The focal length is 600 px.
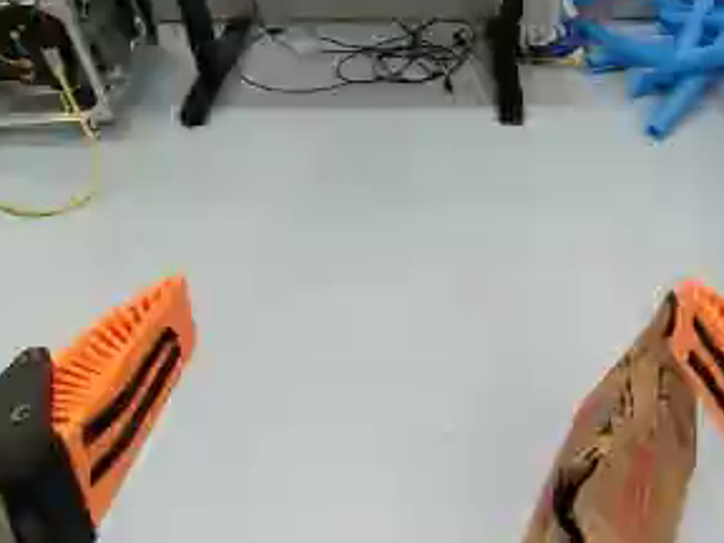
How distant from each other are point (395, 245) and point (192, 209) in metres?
0.52

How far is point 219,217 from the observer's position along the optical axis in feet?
4.90

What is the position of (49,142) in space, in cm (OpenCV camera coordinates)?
(-85.9, -36.5, 173.8)

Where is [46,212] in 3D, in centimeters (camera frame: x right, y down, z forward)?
(-75.9, -15.1, 155.7)

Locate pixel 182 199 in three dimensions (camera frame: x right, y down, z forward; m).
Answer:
(-0.438, -0.181, 1.539)

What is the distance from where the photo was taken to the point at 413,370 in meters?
1.17

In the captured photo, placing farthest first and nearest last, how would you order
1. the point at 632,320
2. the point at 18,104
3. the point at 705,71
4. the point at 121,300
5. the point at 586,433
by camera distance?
the point at 18,104 > the point at 705,71 > the point at 121,300 > the point at 632,320 > the point at 586,433

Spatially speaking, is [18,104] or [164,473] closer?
[164,473]

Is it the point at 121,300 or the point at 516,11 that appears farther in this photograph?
the point at 516,11

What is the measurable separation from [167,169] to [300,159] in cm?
34.5

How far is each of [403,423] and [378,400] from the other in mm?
64

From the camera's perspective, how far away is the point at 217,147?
1669mm

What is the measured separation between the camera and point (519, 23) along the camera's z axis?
1.59 m

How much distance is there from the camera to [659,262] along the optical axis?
4.178ft

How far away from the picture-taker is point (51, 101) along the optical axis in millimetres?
1784

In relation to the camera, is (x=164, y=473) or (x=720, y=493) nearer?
(x=720, y=493)

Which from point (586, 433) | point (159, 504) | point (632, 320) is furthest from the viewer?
point (632, 320)

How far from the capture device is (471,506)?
1014 millimetres

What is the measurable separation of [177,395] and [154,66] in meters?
1.23

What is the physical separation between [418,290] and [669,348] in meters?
0.58

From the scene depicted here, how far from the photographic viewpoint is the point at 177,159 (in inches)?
64.79

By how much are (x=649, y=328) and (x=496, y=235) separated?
57.1cm

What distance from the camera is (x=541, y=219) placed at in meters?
1.39
